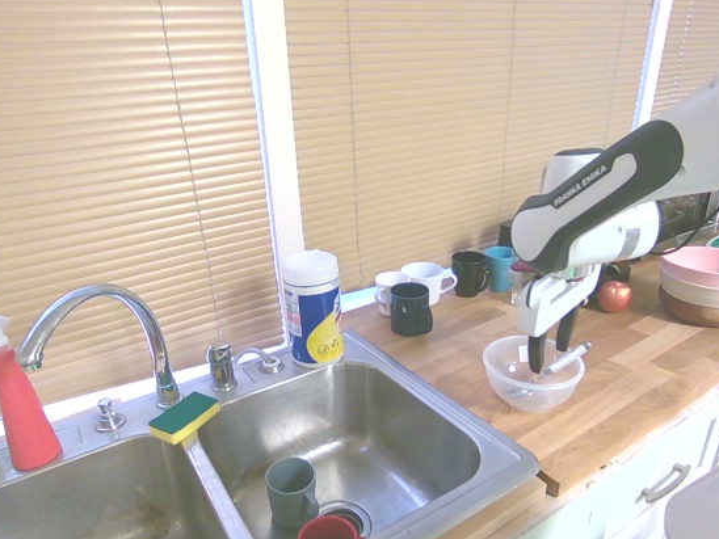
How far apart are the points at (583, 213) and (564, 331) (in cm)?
37.3
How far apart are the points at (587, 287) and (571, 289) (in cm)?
5.7
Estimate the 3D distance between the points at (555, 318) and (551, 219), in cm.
23.7
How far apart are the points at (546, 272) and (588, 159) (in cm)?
16.9
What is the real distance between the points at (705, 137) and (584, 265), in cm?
22.5
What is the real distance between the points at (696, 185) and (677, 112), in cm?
6.9
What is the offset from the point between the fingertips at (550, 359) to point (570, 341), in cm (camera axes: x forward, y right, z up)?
0.8, 3.7, 3.0
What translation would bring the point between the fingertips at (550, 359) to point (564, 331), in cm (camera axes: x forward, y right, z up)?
0.5, 2.6, 4.8
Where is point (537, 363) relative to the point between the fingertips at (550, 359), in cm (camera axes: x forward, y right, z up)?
-4.0, -3.8, -0.1
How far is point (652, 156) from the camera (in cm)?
47.3
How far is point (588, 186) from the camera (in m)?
0.545
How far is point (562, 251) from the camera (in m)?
0.608
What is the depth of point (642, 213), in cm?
62.5
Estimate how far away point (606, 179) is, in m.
0.523
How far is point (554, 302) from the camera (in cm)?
76.9
